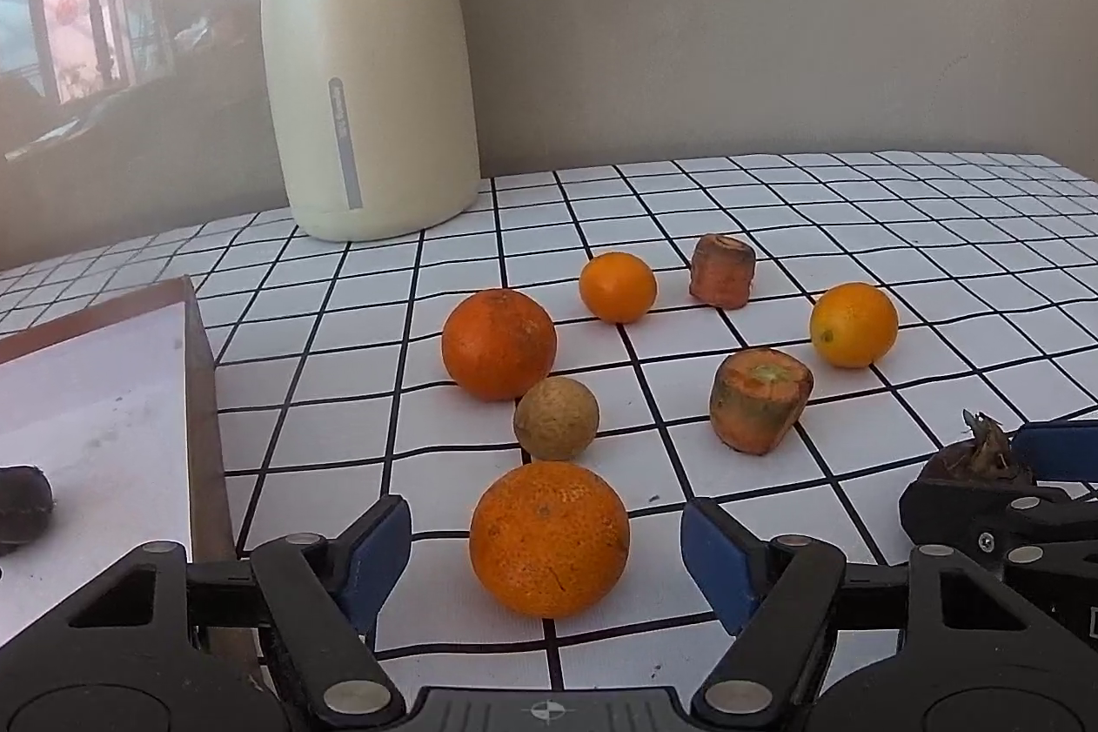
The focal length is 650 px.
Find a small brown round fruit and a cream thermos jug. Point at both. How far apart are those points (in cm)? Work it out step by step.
Small brown round fruit: pixel (556, 418), depth ≈ 19.8 cm
Cream thermos jug: pixel (367, 71), depth ≈ 33.8 cm
Gap across the image ≈ 20.9 cm
Depth gap = 33.8 - 19.8 = 14.0 cm
Distance = sqrt(gap across the image^2 + depth gap^2) = sqrt(20.9^2 + 14.0^2) = 25.2 cm
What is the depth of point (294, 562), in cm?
8.9
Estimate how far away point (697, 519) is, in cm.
12.4
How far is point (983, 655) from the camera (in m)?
0.059
